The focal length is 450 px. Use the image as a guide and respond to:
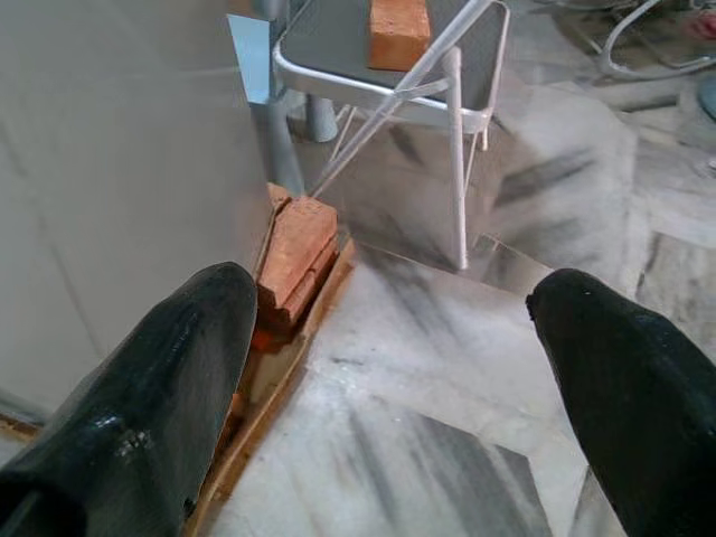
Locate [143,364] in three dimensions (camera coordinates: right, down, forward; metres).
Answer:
(-0.030, 0.014, 0.062)

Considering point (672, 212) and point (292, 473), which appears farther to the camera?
point (672, 212)

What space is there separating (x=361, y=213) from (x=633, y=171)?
72.9 cm

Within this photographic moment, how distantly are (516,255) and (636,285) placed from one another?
0.262m

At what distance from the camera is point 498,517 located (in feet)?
2.434

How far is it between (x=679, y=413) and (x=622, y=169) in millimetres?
1322

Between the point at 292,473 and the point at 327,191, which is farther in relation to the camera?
the point at 327,191

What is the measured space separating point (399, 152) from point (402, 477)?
783 millimetres

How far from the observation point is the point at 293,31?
78.0 centimetres

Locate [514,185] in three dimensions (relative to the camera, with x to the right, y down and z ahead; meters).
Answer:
(0.393, -0.195, 1.143)

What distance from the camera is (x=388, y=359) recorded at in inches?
34.85

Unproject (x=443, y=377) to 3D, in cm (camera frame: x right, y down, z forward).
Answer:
(16.3, 22.0, 86.7)

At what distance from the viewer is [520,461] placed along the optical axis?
0.788 m

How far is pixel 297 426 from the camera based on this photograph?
2.673 feet

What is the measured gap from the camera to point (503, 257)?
1.018 m

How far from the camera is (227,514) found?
0.738 m

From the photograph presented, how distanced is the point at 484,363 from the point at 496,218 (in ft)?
1.211

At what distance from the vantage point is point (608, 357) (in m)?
0.076

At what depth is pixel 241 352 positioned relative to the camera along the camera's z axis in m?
0.095

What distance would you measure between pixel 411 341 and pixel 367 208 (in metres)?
0.351
